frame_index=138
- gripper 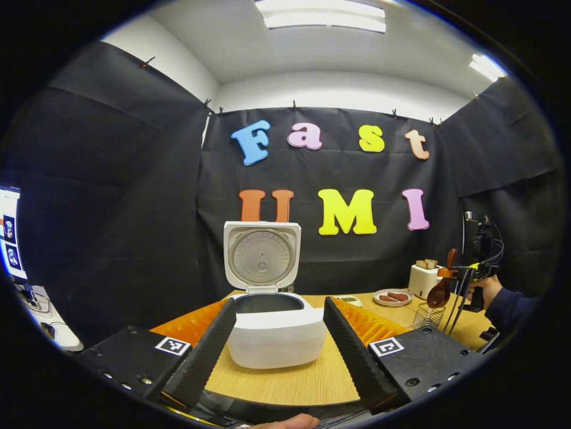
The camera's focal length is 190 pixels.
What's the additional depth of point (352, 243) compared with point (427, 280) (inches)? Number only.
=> 15.5
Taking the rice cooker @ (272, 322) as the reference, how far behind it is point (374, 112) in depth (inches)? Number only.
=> 30.9
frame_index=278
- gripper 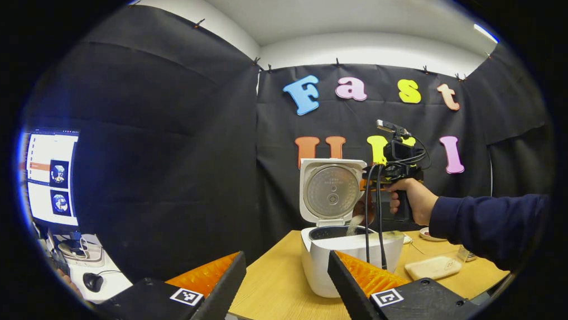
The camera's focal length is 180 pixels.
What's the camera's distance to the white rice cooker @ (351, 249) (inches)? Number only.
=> 11.0
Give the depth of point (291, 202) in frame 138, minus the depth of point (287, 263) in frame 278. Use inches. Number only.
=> 21.5
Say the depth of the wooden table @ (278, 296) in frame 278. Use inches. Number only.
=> 12.4
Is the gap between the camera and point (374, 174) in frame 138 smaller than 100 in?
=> Yep.
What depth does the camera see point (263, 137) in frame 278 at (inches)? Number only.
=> 47.4
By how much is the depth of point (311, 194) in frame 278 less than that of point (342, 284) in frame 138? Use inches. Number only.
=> 15.0
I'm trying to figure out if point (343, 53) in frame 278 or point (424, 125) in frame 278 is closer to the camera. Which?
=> point (424, 125) in frame 278
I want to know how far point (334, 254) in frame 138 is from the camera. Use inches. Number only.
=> 38.4
